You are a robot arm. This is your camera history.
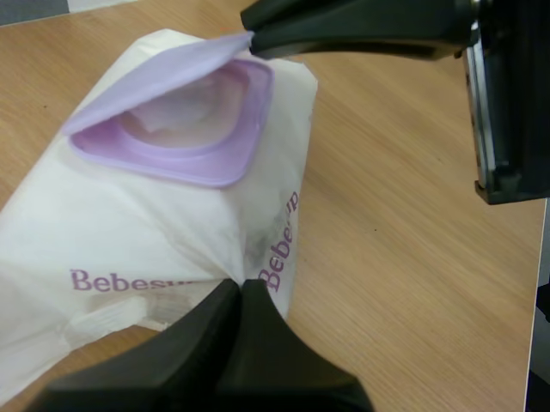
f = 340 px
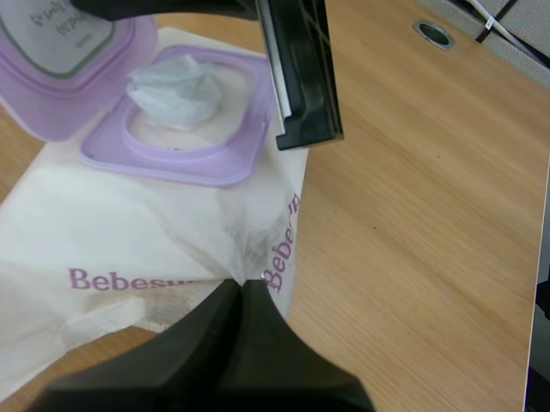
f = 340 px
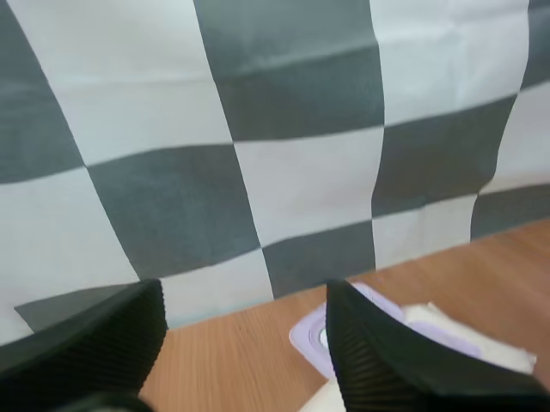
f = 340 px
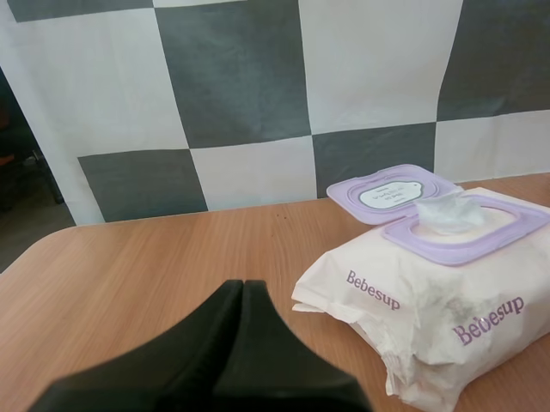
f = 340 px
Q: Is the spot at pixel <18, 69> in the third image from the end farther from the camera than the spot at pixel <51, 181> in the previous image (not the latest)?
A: no
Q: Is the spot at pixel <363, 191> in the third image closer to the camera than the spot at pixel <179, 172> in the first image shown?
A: no
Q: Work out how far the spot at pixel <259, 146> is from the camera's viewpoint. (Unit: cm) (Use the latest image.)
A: 41.9
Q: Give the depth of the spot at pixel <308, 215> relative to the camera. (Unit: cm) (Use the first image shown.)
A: 24.2
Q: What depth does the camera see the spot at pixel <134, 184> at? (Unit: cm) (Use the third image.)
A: 35.5
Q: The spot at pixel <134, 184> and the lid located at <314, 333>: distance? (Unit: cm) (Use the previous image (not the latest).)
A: 24.2
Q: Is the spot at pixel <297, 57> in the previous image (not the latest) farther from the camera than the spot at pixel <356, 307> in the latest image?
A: yes
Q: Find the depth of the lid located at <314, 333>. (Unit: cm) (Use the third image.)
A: 33.2
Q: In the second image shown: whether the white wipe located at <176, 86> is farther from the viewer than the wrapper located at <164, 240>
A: yes
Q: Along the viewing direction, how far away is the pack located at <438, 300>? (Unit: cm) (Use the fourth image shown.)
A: 19.1
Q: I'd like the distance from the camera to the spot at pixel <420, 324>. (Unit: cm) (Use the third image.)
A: 31.5
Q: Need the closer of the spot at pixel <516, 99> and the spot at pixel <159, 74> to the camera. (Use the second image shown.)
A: spot at pixel <159, 74>
